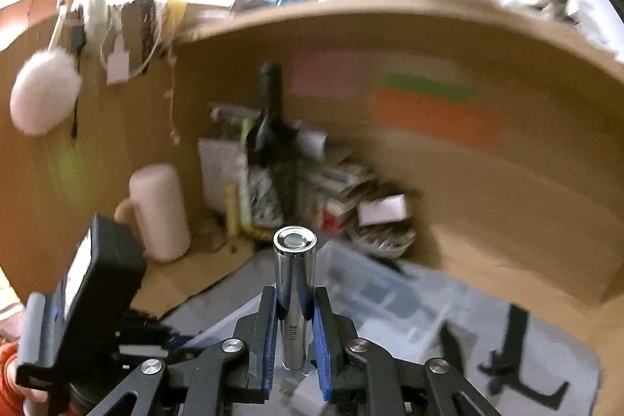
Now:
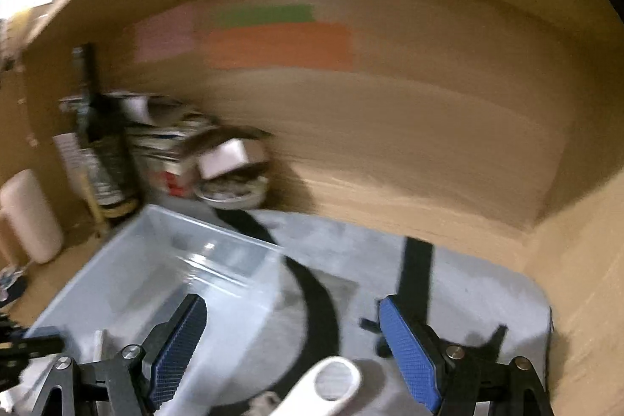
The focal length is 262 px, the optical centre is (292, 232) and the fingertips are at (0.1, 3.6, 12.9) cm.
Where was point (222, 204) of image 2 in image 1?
[378, 251]
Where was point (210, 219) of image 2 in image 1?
[377, 264]
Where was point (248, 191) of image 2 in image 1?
[399, 244]
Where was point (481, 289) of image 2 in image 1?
[557, 352]
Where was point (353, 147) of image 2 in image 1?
[484, 220]
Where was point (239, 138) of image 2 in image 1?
[401, 196]
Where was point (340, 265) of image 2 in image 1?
[465, 320]
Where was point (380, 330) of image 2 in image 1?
[492, 374]
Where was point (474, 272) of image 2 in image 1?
[554, 338]
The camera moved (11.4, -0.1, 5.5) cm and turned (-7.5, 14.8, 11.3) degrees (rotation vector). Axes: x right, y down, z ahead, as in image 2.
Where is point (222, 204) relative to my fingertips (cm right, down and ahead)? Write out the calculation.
Match in image 1: (378, 251)
Lens distortion: small
Without the rotation = (378, 251) rotated by (7.5, -14.8, -11.3) degrees = (307, 207)
Parallax in x = 307 - 222 = 85 px
Pixels from centre = 307 - 292 = 15 px
Depth = (focal length × move right - pixels from centre × move ahead) / parallax = (262 × 11.4 - 15 × 5.5) / 85 = (2986.8 - 82.5) / 85 = 2904.3 / 85 = 34.2 cm
Right of the camera ≈ -9.3 cm
Down from the camera ≈ -3.8 cm
From the fingertips = (right, down, depth) - fingertips = (-9.3, -3.8, 34.2) - (0.1, 3.6, 12.9) = (-9.4, -7.4, 21.3) cm
Between the fingers? no
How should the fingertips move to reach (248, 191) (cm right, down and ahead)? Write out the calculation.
Match in image 1: (399, 244)
Lens distortion: too large to triangulate
Estimated depth ≈ 34.4 cm
Right of the camera ≈ -5.9 cm
Down from the camera ≈ -5.5 cm
From the fingertips = (right, down, depth) - fingertips = (-5.9, -5.5, 34.4) - (0.1, 3.6, 12.9) = (-6.0, -9.1, 21.5) cm
Between the fingers? no
